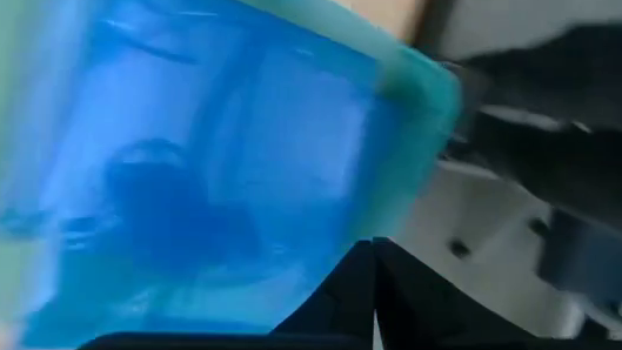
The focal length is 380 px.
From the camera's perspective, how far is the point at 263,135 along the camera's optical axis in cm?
20.8

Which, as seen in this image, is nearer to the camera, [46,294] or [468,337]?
[468,337]

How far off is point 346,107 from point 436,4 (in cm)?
12.3

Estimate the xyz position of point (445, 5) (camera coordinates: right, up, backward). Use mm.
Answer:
(97, 122, -273)

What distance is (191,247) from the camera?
205 millimetres

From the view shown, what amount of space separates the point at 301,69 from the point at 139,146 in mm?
93

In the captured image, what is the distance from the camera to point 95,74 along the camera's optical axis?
196mm

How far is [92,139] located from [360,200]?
148mm

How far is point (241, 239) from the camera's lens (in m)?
0.210

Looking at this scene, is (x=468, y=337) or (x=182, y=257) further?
(x=182, y=257)

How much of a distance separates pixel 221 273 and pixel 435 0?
23.4 centimetres

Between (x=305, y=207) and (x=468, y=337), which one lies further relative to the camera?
(x=305, y=207)

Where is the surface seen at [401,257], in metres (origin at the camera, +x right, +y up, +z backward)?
(0.021, -0.020, -0.088)

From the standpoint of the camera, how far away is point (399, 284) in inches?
2.91

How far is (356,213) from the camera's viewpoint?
22.8 cm

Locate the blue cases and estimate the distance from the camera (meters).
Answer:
(215, 173), 0.205 meters

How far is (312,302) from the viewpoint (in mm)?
67

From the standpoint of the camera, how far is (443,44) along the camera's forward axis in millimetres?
280
